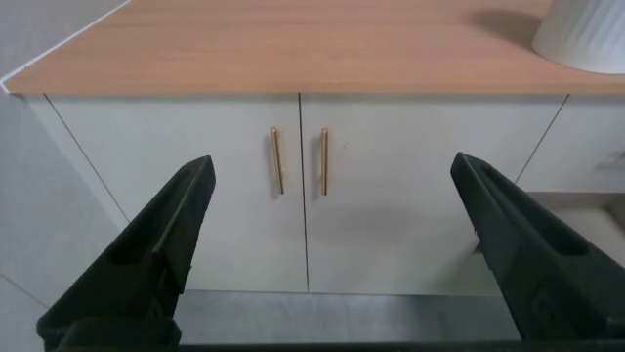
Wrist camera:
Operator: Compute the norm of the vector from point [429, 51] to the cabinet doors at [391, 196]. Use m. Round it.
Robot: 0.25 m
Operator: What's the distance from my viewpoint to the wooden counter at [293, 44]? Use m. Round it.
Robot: 0.51 m
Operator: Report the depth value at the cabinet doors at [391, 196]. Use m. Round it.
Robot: 0.58 m
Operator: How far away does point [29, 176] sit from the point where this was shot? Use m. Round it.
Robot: 0.47 m
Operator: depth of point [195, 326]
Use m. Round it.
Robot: 0.92 m
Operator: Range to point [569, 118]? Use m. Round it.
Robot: 0.45 m
